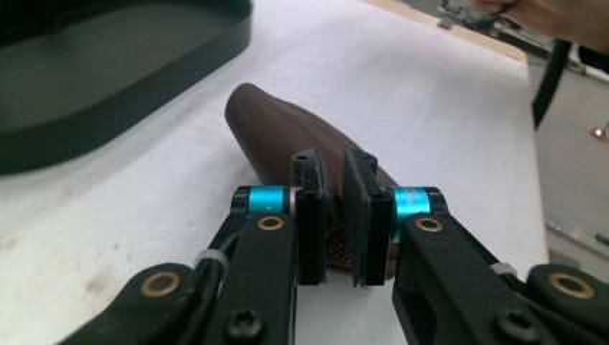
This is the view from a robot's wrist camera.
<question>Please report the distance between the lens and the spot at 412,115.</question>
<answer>It's about 11 inches away.</answer>
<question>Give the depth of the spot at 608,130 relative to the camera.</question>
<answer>Its depth is about 66 inches.</answer>
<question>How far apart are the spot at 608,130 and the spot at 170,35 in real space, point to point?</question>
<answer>Close to 88 inches.</answer>
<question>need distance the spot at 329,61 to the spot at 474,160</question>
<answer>Around 7 inches, point to point.</answer>
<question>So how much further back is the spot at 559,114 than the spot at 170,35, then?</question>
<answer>The spot at 559,114 sits 57 inches further back.</answer>
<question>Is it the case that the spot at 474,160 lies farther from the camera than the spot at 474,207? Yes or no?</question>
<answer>Yes</answer>
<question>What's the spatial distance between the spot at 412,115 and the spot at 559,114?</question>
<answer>About 78 inches.</answer>
